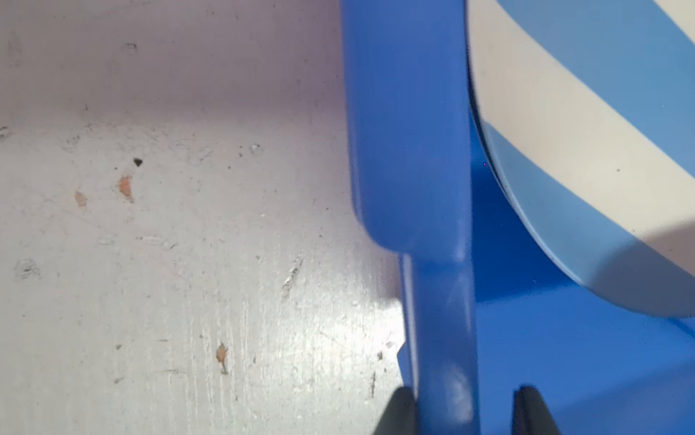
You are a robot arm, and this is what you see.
Looking at this photo, what's the depth of pixel column 685, row 159? 14.1 centimetres
Looking at this photo, what's the depth of pixel column 175, row 103? 16.7 centimetres
Looking at this photo, what's the depth of pixel column 521, row 85? 12.6 centimetres
